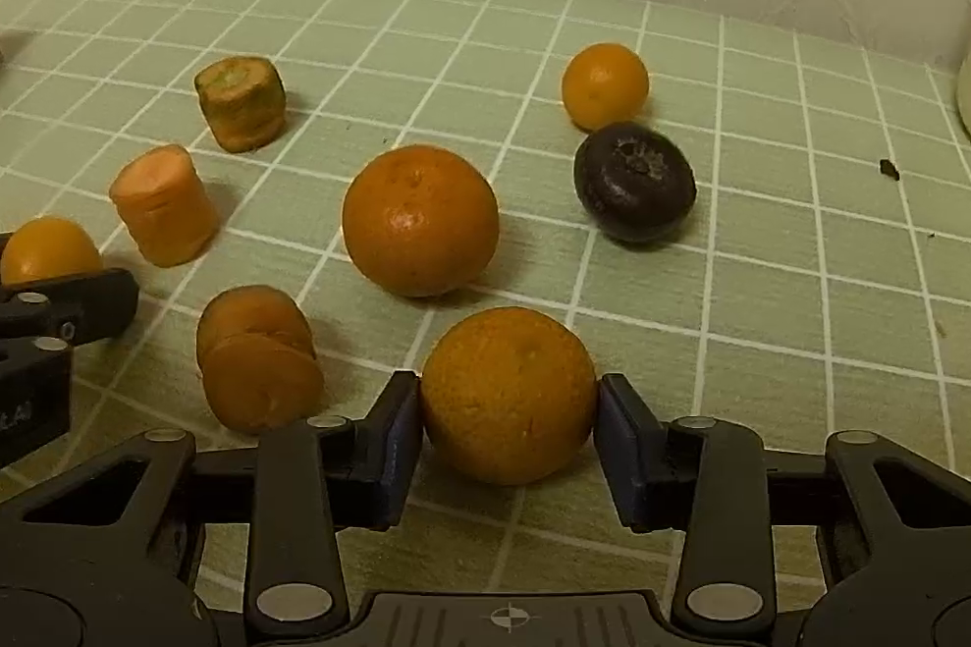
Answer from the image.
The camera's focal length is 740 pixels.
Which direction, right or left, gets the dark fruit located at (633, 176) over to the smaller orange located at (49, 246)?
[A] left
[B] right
[A] left
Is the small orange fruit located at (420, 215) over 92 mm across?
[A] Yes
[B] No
[B] No
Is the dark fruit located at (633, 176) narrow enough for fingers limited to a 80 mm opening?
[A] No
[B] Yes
[B] Yes
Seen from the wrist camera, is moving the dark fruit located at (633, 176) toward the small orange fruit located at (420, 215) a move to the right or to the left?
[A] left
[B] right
[A] left
